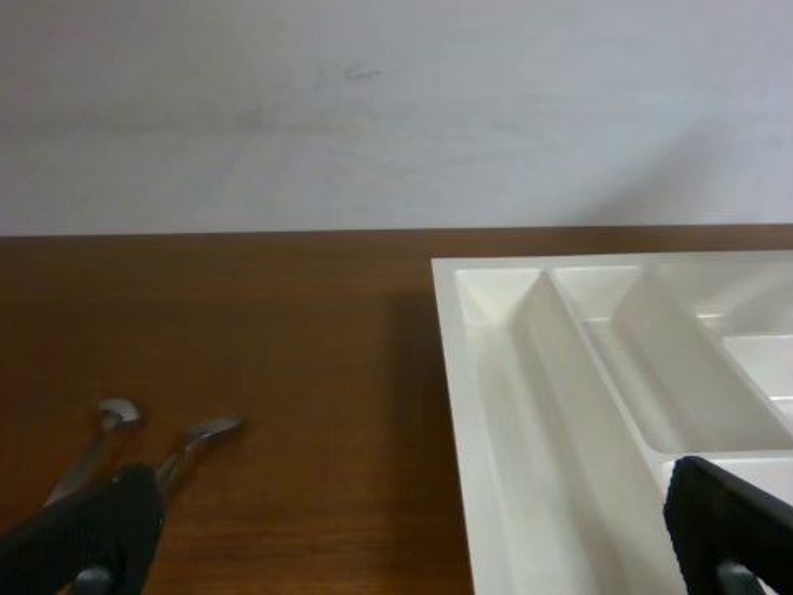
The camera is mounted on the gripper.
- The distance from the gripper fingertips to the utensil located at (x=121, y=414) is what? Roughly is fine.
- 32 centimetres
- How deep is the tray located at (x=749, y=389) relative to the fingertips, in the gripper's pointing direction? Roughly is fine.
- 18 centimetres
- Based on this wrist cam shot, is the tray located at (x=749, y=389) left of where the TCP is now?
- No
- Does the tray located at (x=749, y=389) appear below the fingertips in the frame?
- No
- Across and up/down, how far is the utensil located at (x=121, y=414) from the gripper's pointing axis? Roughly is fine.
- Left 20 centimetres, then down 15 centimetres
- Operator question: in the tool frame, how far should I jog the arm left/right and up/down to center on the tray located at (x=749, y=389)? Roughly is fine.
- Right 19 centimetres, then down 11 centimetres
